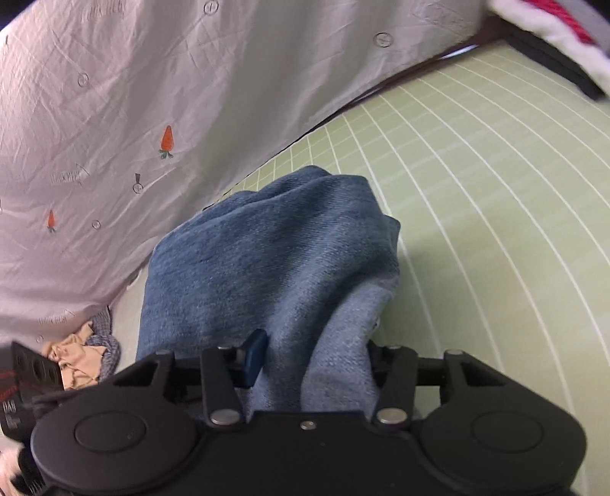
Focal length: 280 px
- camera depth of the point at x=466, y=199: 244 mm
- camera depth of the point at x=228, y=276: 143 mm
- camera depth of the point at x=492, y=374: 69 mm
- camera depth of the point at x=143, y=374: 74 mm
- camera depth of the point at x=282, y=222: 146 mm
